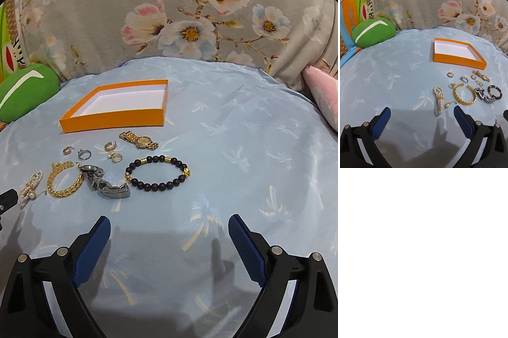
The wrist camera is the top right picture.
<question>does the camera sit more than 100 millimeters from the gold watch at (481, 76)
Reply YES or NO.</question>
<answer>YES.</answer>
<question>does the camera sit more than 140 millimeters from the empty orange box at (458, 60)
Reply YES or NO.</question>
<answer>YES.</answer>
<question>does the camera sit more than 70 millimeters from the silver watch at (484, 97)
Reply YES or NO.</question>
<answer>YES.</answer>
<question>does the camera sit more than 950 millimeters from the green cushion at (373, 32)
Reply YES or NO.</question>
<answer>NO.</answer>
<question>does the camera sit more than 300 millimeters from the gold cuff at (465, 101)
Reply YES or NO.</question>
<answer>NO.</answer>
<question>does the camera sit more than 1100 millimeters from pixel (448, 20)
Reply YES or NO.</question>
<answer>NO.</answer>
